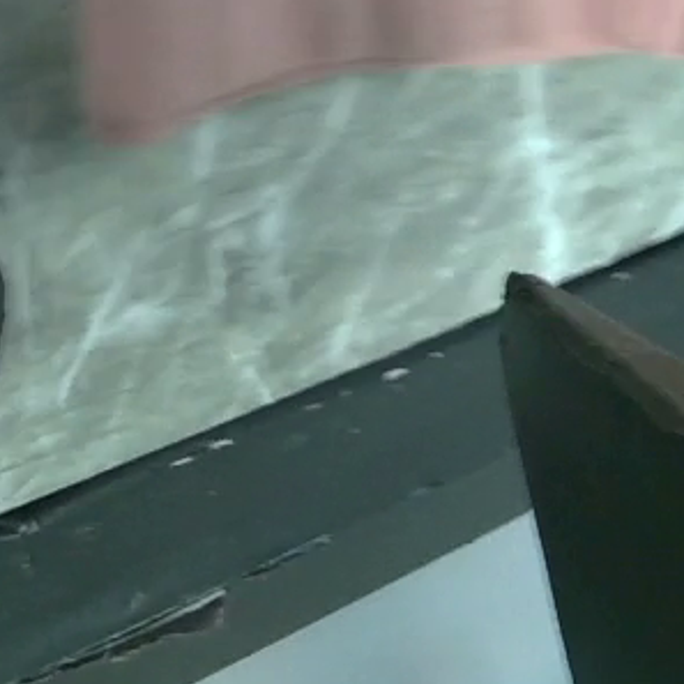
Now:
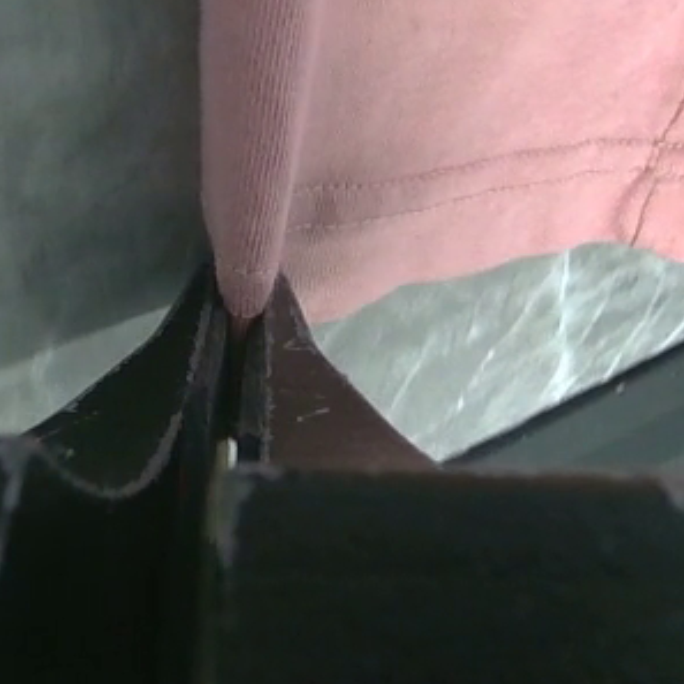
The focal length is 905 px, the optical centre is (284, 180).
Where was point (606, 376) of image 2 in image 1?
[605, 261]
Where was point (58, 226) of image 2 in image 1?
[18, 37]
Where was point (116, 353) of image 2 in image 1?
[87, 175]
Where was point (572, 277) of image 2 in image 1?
[551, 143]
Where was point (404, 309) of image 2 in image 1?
[372, 159]
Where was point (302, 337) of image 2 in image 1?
on the gripper
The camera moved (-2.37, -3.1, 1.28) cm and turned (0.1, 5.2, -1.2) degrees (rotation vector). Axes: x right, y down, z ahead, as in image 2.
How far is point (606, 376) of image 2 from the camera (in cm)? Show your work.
In image 1: (605, 261)
Lens distortion: small
With the camera's turn undone = (605, 261) rotated by (-0.1, -5.2, 1.2) degrees = (514, 266)
Parallax in y = 266 - 376 = -110 px
Pixels from centre = 266 - 180 = 86 px
Depth = (focal length * move down - pixels from centre * move ahead) / parallax = (905 * (-3.1) - 86 * 1.28) / (-110) = (-2805.5 - 110.08) / (-110) = -2915.58 / (-110) = 26.5 cm
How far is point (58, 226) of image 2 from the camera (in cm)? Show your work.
In image 1: (18, 37)
Lens distortion: small
With the camera's turn undone = (18, 37) rotated by (-0.1, -5.2, 1.2) degrees = (-71, 28)
Parallax in y = 28 - 226 = -198 px
Pixels from centre = 28 - 180 = -152 px
Depth = (focal length * move down - pixels from centre * move ahead) / parallax = (905 * (-3.1) - (-152) * 1.28) / (-198) = (-2805.5 - (-194.56)) / (-198) = -2610.94 / (-198) = 13.2 cm
